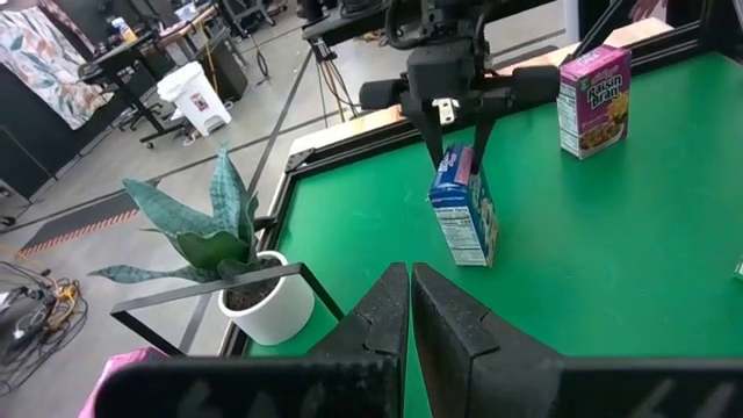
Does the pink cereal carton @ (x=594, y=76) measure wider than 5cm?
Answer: yes
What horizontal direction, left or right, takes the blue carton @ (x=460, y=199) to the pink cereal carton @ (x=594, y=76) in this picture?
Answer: right
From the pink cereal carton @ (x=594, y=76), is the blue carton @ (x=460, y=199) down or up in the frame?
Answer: down
